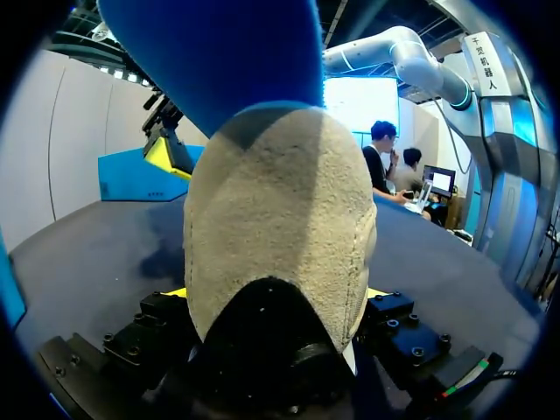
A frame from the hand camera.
Q: Find the real distance, not the image one, between pixel 393,241 and pixel 407,87.
A: Approximately 116.8 inches.
Q: What's farther from the viewpoint: pixel 399,247 or pixel 157,254?
A: pixel 399,247
Q: dist pixel 236,244 to pixel 399,247?
A: Around 10.2 inches, point to point.
Q: In three-dimensional space, how far apart are pixel 140,281 and pixel 157,254?
A: Somewhere around 2.1 inches.
Q: How far does pixel 402,185 lie from the point of view of this shot?
A: 60.3 inches.
Q: How far off is pixel 407,87 from whoever took this picture?
A: 67.7 inches.
